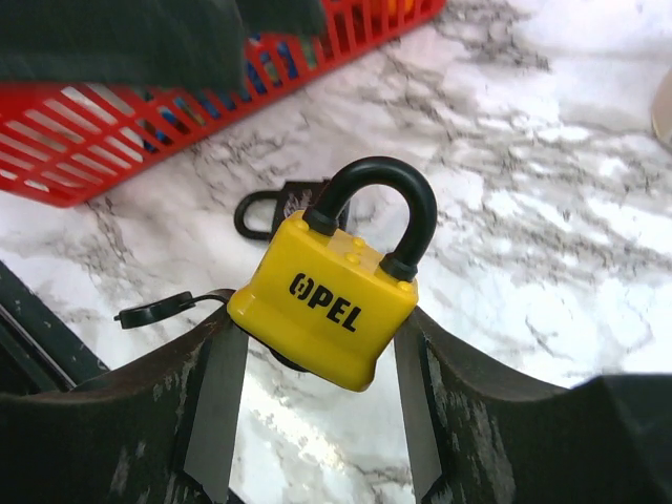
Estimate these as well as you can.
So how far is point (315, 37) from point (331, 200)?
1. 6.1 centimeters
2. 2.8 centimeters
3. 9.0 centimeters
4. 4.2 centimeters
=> 1.
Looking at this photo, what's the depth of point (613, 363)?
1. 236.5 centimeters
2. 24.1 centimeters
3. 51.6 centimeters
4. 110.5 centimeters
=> 2.
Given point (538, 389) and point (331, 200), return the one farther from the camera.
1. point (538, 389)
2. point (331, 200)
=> 2.
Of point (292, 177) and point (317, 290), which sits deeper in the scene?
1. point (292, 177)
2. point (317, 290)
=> 1.
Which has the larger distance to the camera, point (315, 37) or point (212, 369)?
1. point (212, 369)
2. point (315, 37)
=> 2.
